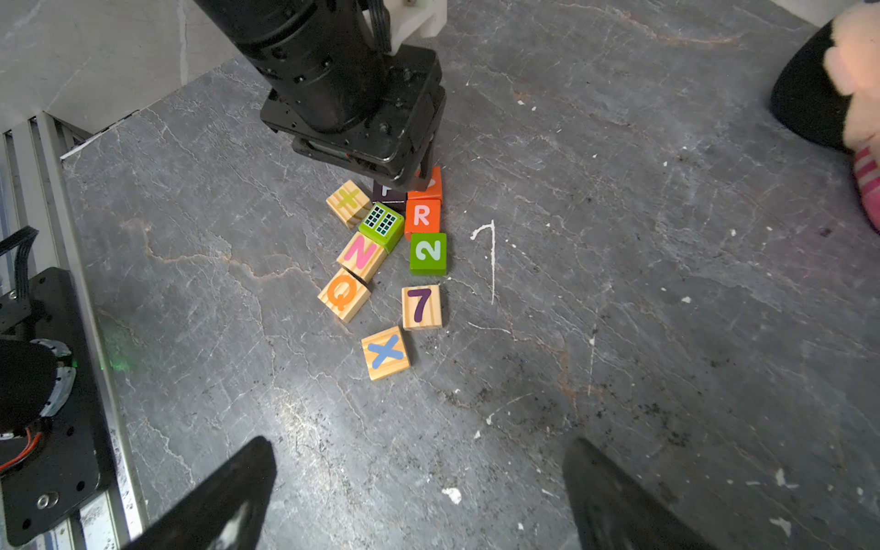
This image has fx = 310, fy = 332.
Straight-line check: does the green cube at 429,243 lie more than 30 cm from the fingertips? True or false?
false
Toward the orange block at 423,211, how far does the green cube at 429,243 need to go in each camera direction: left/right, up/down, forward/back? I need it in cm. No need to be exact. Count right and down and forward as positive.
[0, -3, 1]
